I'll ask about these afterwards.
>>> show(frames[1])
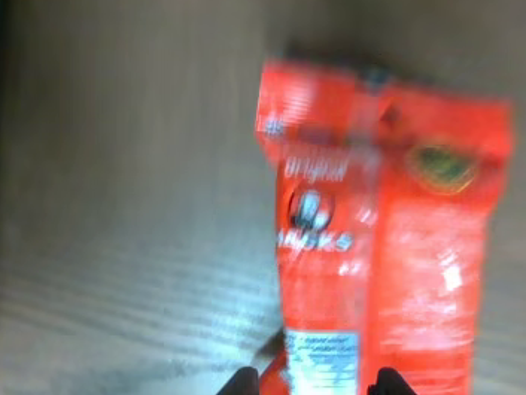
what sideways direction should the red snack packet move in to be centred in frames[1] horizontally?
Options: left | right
left

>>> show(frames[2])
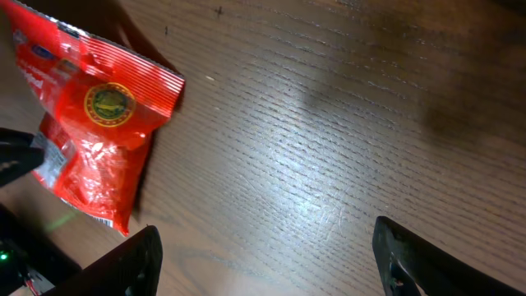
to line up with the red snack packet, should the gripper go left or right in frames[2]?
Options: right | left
left

